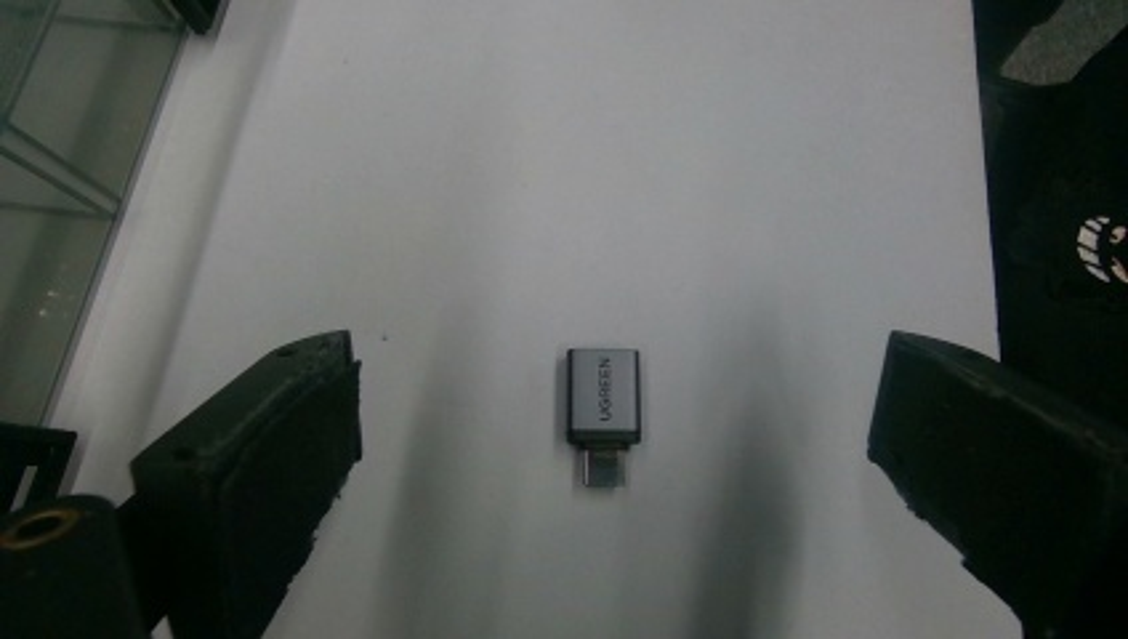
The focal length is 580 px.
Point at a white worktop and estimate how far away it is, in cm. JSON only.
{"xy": [743, 161], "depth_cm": 13.5}
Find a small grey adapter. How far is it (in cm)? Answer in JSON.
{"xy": [602, 398], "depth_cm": 11.2}
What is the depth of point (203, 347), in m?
0.120
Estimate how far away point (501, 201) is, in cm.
13.1
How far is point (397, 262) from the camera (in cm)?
12.6
